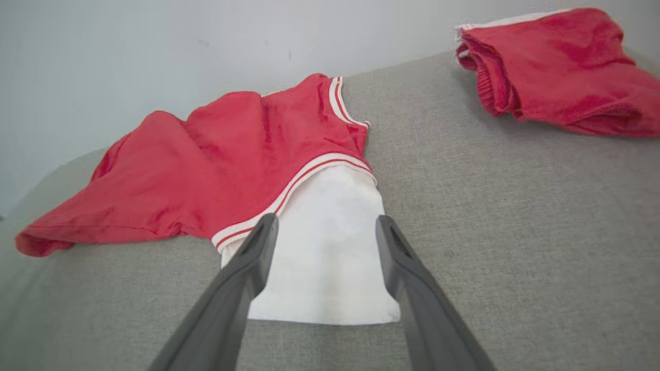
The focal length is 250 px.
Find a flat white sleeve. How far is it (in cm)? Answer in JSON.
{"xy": [325, 267], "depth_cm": 17.4}
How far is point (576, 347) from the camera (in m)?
0.121
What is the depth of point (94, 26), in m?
0.469
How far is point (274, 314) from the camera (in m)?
0.173
